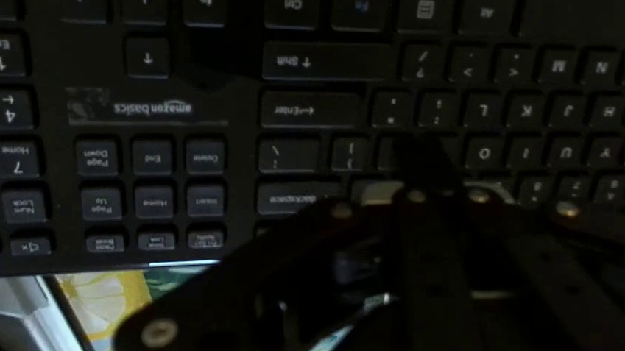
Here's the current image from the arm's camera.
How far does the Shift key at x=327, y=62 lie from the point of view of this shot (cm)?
About 19.8 centimeters from the camera.

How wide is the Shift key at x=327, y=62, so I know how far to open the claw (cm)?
My estimate is 1.4 centimeters.

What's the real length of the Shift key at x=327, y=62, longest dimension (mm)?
I'd say 48 millimeters.

